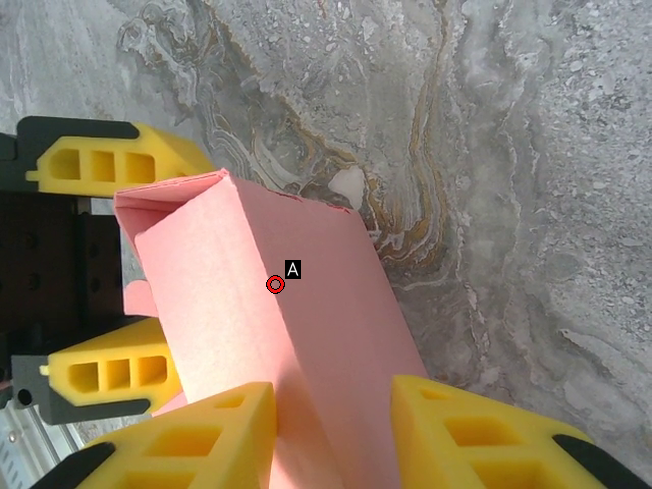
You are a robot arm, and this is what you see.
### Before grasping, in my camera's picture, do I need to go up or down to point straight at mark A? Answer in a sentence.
Nudge it up.

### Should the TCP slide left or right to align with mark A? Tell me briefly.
left

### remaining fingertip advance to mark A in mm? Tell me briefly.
About 16 mm.

